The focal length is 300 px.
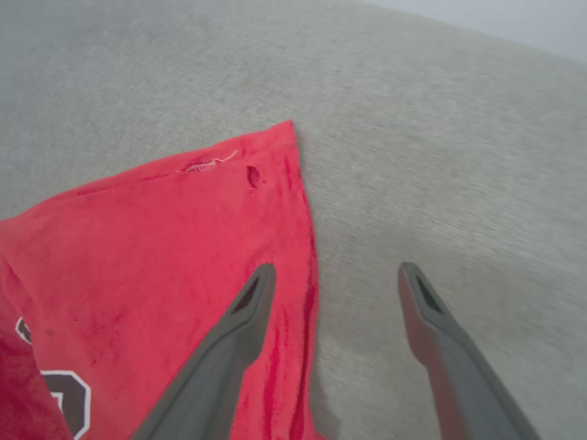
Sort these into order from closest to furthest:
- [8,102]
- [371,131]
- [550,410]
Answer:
1. [550,410]
2. [371,131]
3. [8,102]

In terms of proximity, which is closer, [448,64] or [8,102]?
[448,64]

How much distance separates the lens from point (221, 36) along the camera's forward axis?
0.266 meters

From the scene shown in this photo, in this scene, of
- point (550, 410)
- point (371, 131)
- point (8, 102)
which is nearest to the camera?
point (550, 410)

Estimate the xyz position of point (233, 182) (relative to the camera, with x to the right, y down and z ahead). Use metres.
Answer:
(-0.040, -0.026, 0.212)

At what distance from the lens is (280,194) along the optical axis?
203 mm

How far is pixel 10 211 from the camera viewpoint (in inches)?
10.02

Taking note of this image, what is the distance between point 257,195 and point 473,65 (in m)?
0.192

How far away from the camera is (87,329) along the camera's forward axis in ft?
0.659

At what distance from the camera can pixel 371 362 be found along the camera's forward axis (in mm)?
171

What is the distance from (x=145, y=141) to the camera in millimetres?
242

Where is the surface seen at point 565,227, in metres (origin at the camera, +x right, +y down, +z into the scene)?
(0.171, 0.005, 0.169)

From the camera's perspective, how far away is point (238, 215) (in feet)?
0.674

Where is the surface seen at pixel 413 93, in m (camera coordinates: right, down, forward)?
(0.090, -0.095, 0.216)

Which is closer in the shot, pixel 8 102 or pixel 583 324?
pixel 583 324

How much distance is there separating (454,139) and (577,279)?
4.57 inches

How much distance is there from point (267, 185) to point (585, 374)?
0.219 meters

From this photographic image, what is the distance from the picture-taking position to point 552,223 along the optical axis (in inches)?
6.72

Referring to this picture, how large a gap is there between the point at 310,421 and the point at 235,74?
0.250 meters

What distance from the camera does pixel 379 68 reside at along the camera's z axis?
0.228 meters

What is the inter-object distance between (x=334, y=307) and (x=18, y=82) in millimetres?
352

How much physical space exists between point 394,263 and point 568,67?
0.683 feet

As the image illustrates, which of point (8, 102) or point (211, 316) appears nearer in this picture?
point (211, 316)
